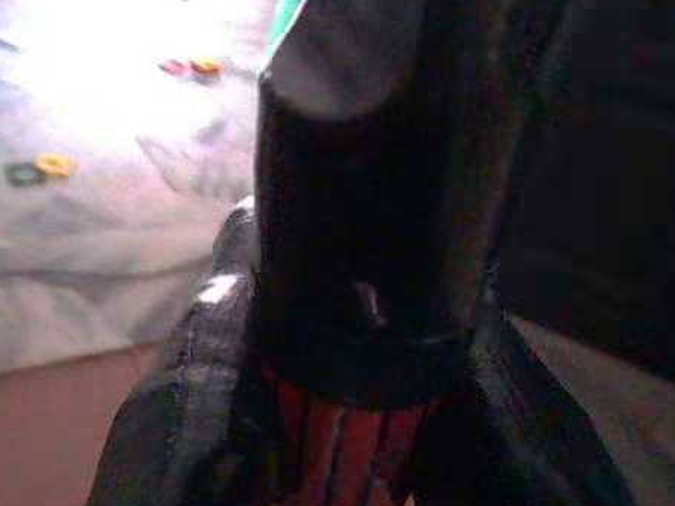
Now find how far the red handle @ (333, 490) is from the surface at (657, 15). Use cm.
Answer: 104.1 centimetres
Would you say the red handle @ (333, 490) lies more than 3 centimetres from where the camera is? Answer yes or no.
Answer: yes
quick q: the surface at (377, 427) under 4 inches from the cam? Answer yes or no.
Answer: yes
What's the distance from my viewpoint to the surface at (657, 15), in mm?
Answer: 923 millimetres
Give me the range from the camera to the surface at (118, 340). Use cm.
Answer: 99.5 centimetres
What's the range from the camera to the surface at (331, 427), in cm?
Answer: 6.6 centimetres
